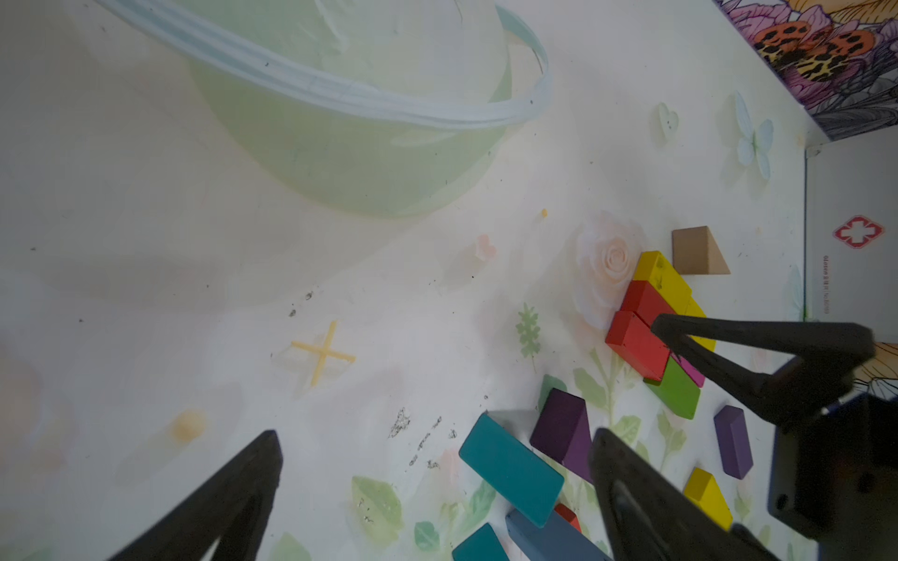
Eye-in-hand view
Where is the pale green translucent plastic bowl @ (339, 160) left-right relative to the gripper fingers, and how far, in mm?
left: 56 millimeters
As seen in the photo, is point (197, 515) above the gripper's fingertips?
no
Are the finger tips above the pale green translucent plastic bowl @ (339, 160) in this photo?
no
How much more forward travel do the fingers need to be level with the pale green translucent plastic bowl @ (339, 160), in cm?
12.1 centimeters
